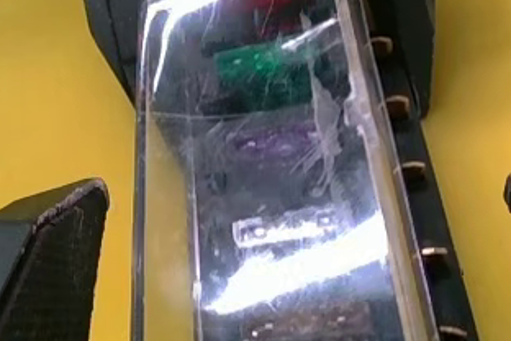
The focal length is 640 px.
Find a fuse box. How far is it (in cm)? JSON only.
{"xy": [385, 163], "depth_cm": 10.4}
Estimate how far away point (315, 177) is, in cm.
10.7
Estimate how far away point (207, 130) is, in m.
0.118
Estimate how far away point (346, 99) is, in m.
0.111
